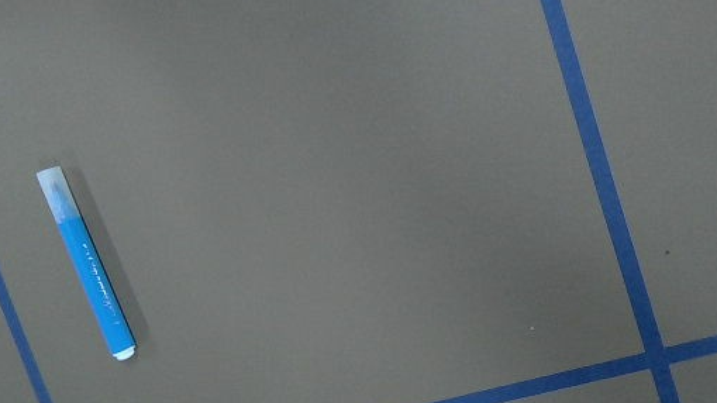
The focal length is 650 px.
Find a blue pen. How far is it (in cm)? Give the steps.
Location: (93, 278)
Edges: (47, 170), (127, 358)
Span in the image = √((127 − 47)² + (358 − 170)²) = 204 px
Physical span ≈ 13.3 cm
Distance = focal length × physical span / span in the image = 650 × 13.3 / 204 = 42.4 cm
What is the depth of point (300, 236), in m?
0.400
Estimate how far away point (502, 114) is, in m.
0.365
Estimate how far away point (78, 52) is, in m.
0.415
